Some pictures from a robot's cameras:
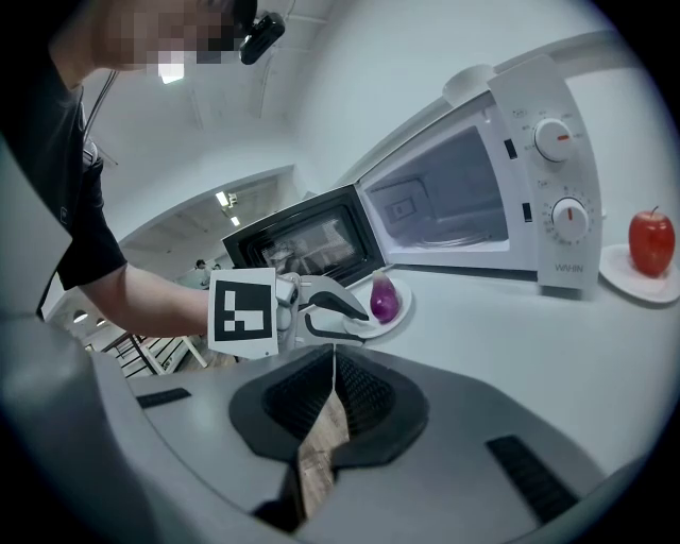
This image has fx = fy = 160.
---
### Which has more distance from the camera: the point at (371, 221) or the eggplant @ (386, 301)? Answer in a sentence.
The point at (371, 221) is the more distant one.

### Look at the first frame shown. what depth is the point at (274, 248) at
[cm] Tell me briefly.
36.7 cm.

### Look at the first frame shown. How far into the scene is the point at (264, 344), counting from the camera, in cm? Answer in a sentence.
It's 13.0 cm away.

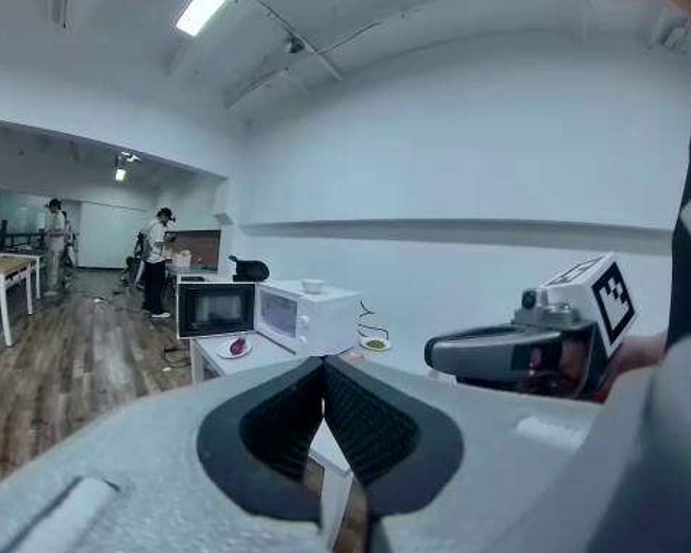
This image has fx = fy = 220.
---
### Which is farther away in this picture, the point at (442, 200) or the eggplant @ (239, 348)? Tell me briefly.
The point at (442, 200), by depth.

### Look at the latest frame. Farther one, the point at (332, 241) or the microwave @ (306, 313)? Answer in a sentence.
I think the point at (332, 241).

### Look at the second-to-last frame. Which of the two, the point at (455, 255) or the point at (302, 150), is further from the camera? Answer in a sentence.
The more distant is the point at (302, 150).

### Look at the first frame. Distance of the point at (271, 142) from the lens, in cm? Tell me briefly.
Maybe 204.3 cm.

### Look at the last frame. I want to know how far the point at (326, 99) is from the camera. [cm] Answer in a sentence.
It's 189.4 cm away.

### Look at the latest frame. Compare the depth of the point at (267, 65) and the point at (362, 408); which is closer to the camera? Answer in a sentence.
The point at (362, 408) is nearer.

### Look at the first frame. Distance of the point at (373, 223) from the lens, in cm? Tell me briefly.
About 40.8 cm.

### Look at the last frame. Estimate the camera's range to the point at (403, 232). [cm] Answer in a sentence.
It's roughly 172.3 cm from the lens.

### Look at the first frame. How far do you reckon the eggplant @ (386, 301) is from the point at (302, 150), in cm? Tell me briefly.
Roughly 281.7 cm.

